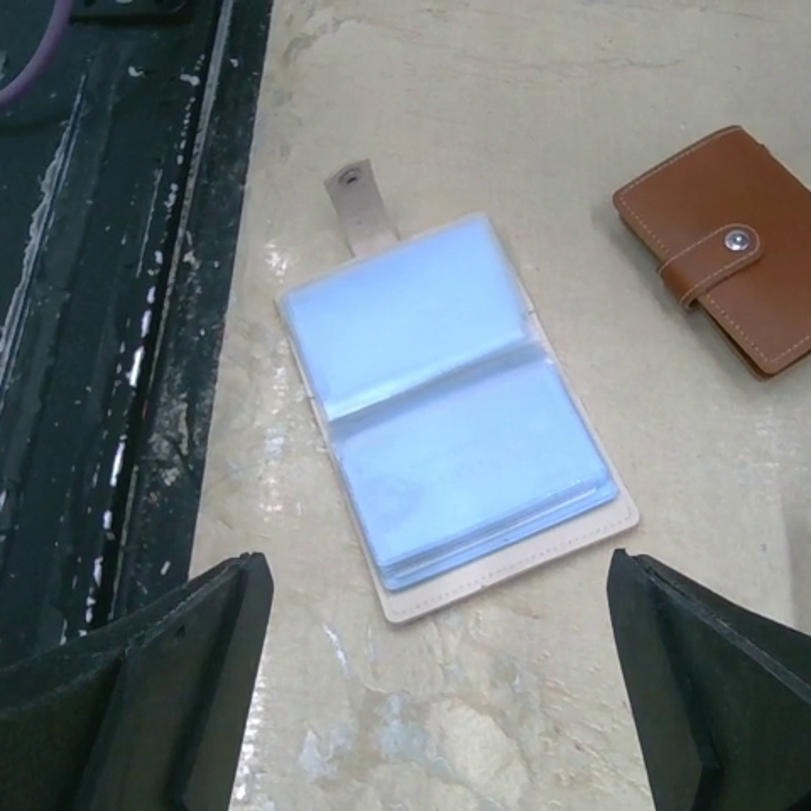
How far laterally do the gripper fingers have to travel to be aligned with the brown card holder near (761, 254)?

I need to move sideways to line up with the brown card holder near (761, 254), and the move is 12.9 centimeters right.

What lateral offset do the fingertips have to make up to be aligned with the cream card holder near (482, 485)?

The lateral move that lines the hand up with the cream card holder near (482, 485) is 1.5 centimeters right.

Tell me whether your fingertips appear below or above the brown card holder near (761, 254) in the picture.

The fingertips appear below the brown card holder near (761, 254) in the picture.

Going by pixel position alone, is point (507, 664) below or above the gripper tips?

Point (507, 664) appears below the gripper tips in the image.

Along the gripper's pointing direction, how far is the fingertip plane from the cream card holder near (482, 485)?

The remaining forward travel before the fingers are even with the cream card holder near (482, 485) is 9.4 centimeters.

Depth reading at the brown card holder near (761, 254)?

The z-distance from the camera to the brown card holder near (761, 254) is 29.7 centimeters.

